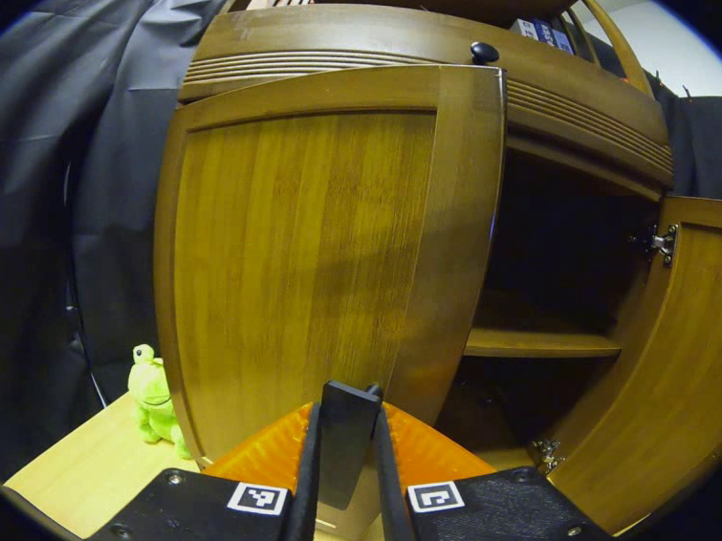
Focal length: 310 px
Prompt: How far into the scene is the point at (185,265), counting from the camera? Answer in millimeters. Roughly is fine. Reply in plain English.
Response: From the viewpoint of this photo, the point at (185,265) is 228 millimetres away.

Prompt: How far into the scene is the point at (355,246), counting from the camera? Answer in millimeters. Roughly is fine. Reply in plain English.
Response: From the viewpoint of this photo, the point at (355,246) is 156 millimetres away.

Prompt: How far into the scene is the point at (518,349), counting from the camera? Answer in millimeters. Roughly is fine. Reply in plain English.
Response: From the viewpoint of this photo, the point at (518,349) is 255 millimetres away.

